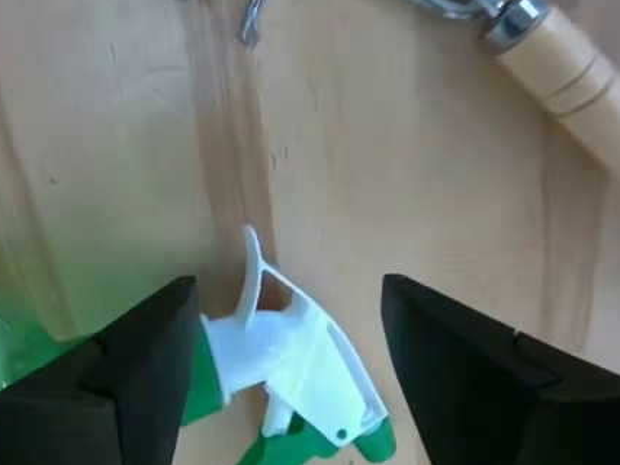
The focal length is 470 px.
Prompt: the camera and the spot at column 362, row 439 less than 200 mm apart? (Y/N)
Response: Y

Prompt: Depth of the spot at column 471, row 89 from the viewer? I need it in millimetres. No need to be exact. Just the number.
Response: 137

Prompt: How far is the spot at column 362, row 439 located from the spot at column 381, row 167? I need it in millimetres. No need to be exact. Just the number.
Response: 90

